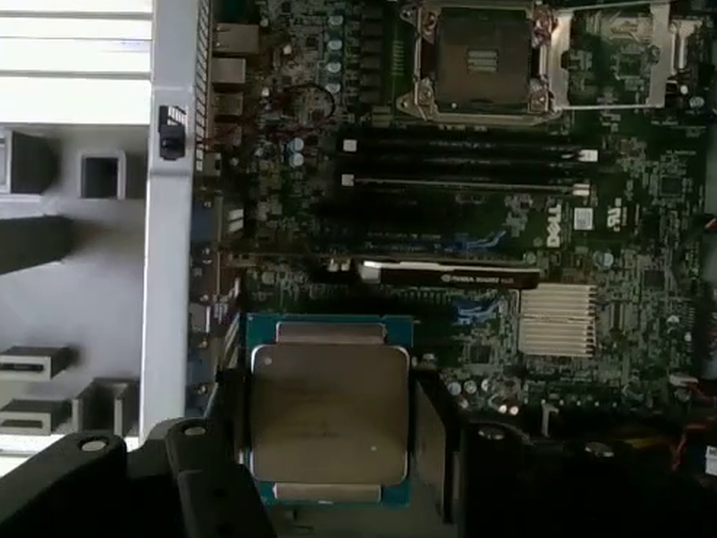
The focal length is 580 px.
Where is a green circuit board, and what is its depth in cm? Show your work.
Position in the image: (611, 230)
Endpoints: (239, 166), (704, 166)
Apparent span = 704 − 239 = 465 px
True span ≈ 29.2 cm
Depth = focal length × true span ÷ apparent span = 580 × 29.2 ÷ 465 = 36.4 cm
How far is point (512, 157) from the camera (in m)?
0.355
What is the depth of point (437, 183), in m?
0.356
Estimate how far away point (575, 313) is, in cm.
35.4
